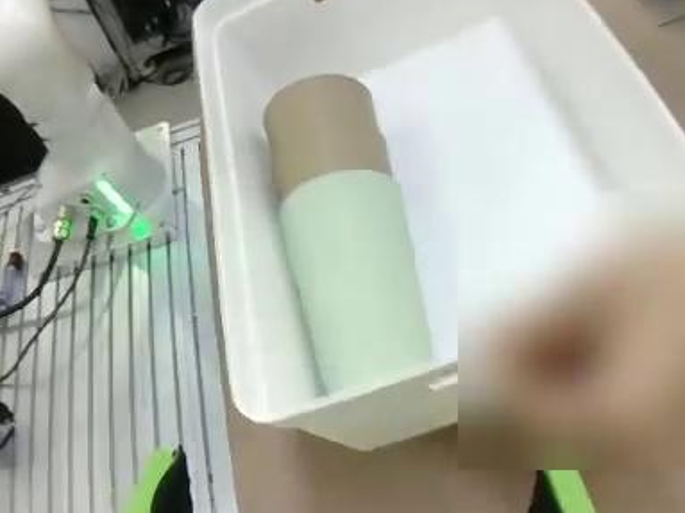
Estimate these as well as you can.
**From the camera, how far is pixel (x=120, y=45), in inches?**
89.1 in

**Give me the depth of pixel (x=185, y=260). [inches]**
33.4 in

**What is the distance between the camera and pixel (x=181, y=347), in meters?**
0.770 m

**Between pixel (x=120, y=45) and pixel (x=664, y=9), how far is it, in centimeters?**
206.6 cm

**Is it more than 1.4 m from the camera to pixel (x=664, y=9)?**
yes

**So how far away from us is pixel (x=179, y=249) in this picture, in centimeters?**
86.2 cm

